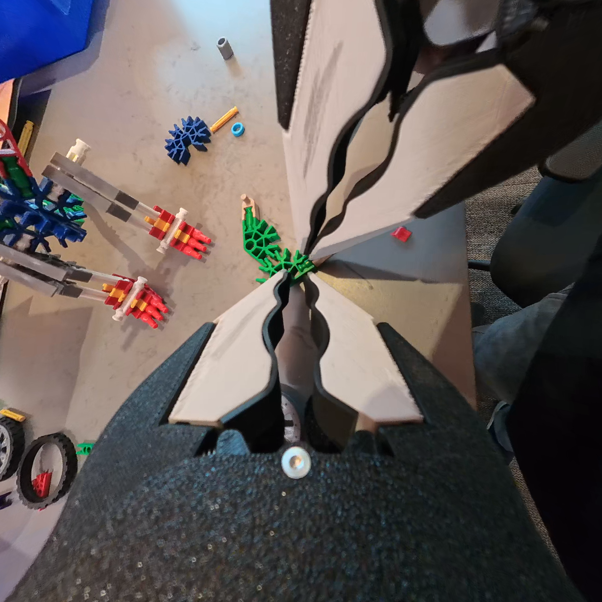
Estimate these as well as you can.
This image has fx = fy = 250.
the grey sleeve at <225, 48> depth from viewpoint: 8 inches
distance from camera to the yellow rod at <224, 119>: 8 inches
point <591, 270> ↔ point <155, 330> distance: 12 inches
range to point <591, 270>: 7 inches
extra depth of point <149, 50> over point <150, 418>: 7 inches
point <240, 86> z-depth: 8 inches
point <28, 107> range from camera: 11 inches
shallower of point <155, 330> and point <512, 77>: point <512, 77>
